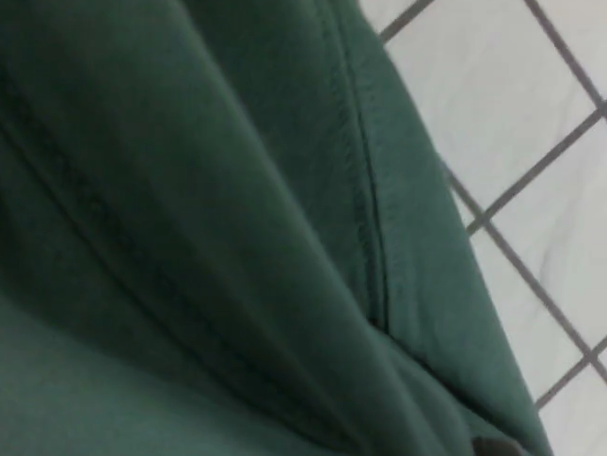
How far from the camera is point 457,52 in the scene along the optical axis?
0.820 feet

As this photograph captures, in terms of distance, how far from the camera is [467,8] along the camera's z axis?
24.7cm

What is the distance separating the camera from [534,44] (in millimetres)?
252

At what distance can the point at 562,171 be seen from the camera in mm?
263

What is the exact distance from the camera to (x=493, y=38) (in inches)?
9.86

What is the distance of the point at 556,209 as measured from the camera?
266mm

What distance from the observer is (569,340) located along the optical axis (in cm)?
27.7

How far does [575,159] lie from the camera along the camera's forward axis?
263mm

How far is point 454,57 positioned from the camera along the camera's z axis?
25.0 centimetres
